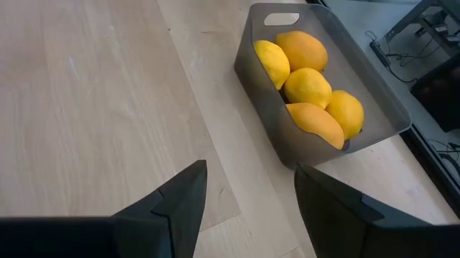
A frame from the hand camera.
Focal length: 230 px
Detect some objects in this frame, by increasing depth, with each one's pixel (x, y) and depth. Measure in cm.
yellow lemon: [310, 118], 24.2 cm
yellow lemon: [347, 110], 27.4 cm
yellow lemon: [274, 61], 27.5 cm
yellow lemon: [303, 84], 27.6 cm
yellow lemon: [302, 49], 29.7 cm
gray plastic basket: [348, 69], 31.2 cm
black power adapter: [374, 45], 215.5 cm

